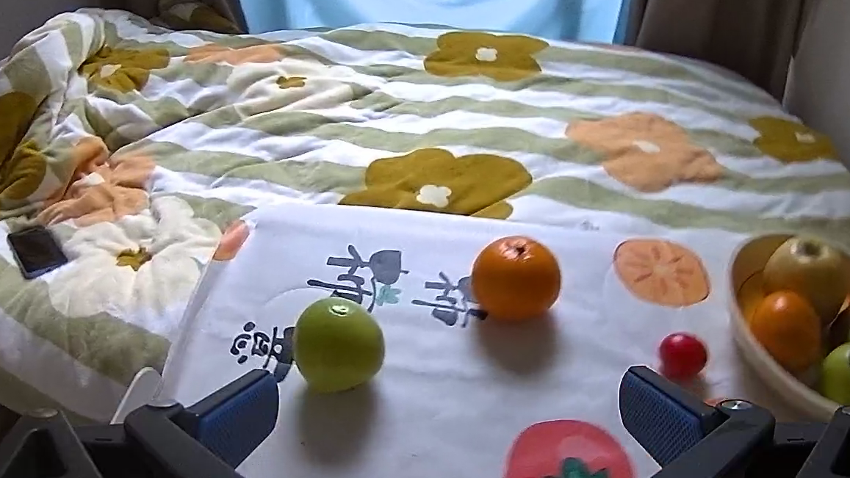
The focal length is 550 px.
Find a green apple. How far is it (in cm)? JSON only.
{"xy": [338, 345], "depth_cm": 30.2}
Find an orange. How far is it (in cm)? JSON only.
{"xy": [516, 279], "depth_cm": 35.3}
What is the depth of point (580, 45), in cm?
127.6
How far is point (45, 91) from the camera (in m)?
0.78
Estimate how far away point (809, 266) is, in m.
0.34
